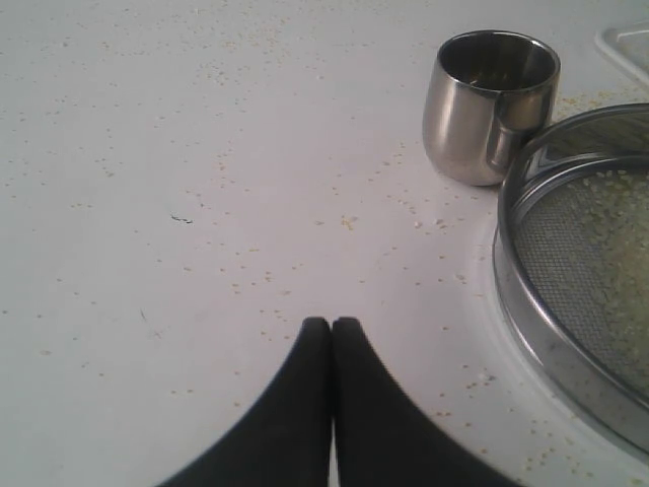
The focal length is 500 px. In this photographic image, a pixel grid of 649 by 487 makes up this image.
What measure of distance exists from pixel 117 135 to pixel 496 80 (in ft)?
0.929

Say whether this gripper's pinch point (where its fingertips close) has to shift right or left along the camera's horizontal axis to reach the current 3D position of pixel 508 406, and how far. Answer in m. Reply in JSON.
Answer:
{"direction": "right", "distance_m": 0.084}

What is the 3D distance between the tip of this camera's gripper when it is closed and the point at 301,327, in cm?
14.7

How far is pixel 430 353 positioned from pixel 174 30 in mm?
417

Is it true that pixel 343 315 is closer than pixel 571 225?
Yes

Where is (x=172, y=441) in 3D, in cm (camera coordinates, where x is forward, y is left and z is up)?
(22.8, 6.8, -10.0)

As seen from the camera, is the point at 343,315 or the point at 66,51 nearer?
the point at 343,315

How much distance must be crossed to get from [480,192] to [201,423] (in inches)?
8.53

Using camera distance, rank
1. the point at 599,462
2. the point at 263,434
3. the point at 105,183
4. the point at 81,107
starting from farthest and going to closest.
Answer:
the point at 81,107 > the point at 105,183 > the point at 599,462 > the point at 263,434

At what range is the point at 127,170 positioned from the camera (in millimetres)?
365

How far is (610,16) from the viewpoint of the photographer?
477 millimetres

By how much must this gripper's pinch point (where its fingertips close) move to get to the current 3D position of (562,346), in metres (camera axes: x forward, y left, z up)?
(0.088, -0.097, -0.020)

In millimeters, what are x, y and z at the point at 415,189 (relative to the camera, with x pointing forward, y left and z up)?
(335, -62, 21)

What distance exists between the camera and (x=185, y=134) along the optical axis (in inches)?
15.43

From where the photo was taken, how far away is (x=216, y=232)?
31.7 centimetres

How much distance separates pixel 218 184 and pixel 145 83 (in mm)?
159

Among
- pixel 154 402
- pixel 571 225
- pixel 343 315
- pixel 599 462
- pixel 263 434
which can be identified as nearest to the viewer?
pixel 263 434

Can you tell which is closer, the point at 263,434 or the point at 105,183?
the point at 263,434

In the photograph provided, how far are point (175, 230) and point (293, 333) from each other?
0.362 ft

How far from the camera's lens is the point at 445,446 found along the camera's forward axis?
6.8 cm

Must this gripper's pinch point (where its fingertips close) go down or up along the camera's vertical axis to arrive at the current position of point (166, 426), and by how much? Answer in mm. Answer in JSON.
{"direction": "down", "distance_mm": 63}

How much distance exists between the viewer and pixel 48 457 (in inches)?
8.91

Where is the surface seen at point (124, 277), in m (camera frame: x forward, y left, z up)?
(0.296, 0.117, -0.033)

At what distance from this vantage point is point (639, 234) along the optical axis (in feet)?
0.959

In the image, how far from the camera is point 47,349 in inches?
10.43

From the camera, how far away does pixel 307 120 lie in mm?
396

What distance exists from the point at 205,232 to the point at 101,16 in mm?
355
